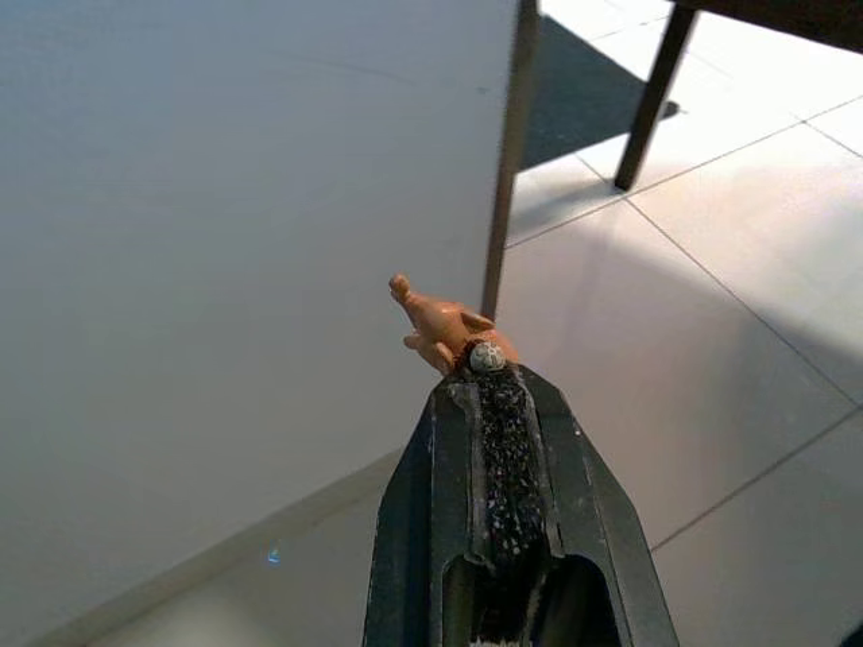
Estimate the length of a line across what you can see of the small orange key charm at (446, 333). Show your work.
Physical span ~ 1.4 cm
Edge pixels: (430, 363), (462, 305)
Span in the image = sqrt((462 - 430)**2 + (363 - 305)**2) = 66 px
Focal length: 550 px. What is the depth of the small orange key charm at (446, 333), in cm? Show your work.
Depth = focal length * physical span / span in the image = 550 * 1.4 / 66 = 11.7 cm
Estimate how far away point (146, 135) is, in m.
0.28
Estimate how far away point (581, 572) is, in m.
0.07
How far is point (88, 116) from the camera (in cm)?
26.3
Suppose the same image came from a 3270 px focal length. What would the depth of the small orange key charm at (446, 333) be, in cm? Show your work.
Depth = focal length * physical span / span in the image = 3270 * 1.4 / 66 = 69.4 cm
